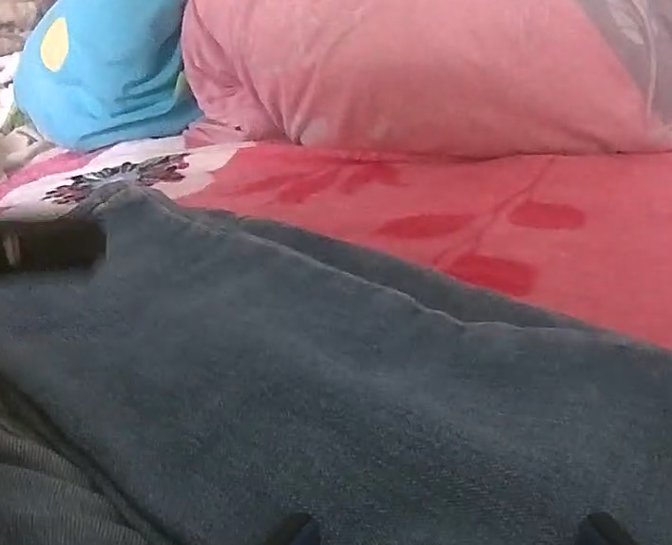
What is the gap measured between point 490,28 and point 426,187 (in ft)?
0.403

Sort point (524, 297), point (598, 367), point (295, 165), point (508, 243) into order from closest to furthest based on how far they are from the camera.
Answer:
point (598, 367), point (524, 297), point (508, 243), point (295, 165)

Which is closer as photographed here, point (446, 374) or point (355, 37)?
point (446, 374)

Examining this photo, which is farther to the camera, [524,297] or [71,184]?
[71,184]

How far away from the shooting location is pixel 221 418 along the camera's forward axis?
19.5 centimetres

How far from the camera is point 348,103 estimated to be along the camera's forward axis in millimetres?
514

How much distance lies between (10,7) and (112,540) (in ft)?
3.901

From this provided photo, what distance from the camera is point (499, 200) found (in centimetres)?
42.5

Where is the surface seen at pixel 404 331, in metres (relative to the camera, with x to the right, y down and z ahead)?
(0.022, 0.019, 0.232)

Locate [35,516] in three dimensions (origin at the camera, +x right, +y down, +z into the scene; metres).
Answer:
(-0.072, 0.053, 0.148)

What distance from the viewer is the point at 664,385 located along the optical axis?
17.5cm

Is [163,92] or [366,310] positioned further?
[163,92]

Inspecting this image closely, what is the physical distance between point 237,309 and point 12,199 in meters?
0.460

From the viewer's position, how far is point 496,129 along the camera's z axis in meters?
0.485

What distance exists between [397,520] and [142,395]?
9.4 cm

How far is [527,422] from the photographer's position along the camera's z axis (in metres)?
0.181

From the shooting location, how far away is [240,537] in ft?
0.503

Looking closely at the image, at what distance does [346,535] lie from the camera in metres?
0.152

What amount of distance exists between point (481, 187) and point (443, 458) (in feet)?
0.996

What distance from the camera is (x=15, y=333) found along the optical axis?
249 mm

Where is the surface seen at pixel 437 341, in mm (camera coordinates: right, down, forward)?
(33, 22, 226)

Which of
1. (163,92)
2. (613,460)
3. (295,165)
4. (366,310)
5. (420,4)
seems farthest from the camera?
(163,92)
